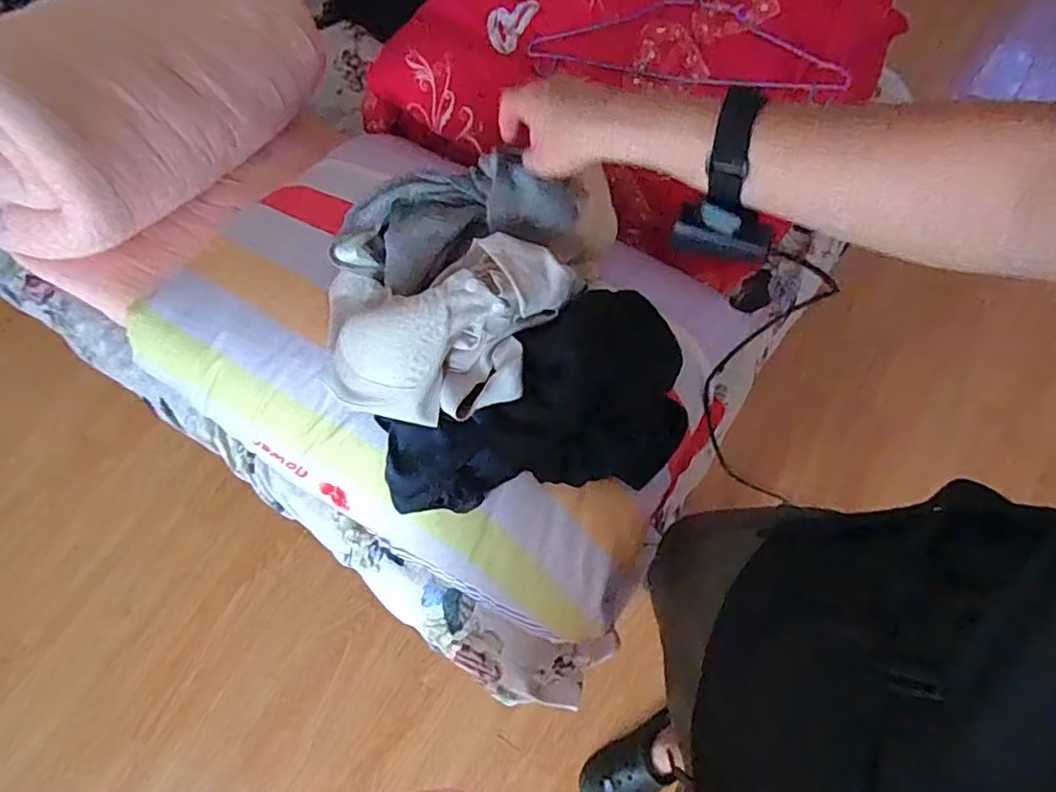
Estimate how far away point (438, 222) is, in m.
0.61
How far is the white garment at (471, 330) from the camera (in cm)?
61.4
